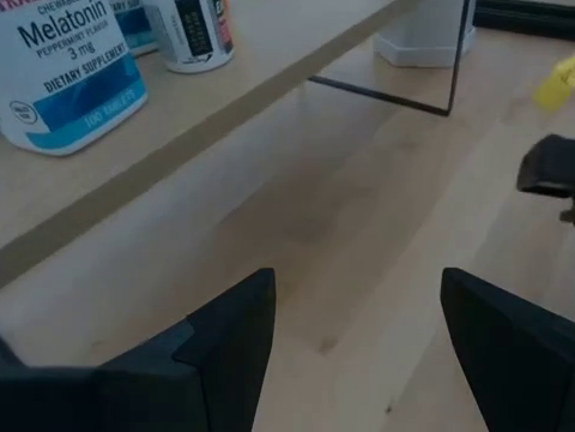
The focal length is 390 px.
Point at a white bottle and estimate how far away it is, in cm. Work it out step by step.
Pixel: (189, 22)
Opposite edges: (156, 36), (230, 36)
Size in the image = 230 - 156 = 74 px
Actual size ≈ 3.2 cm
Depth = focal length · actual size / size in the image = 390 · 3.2 / 74 = 16.9 cm
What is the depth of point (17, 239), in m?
0.113
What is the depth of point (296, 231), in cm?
30.6
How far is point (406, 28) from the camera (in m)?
0.458
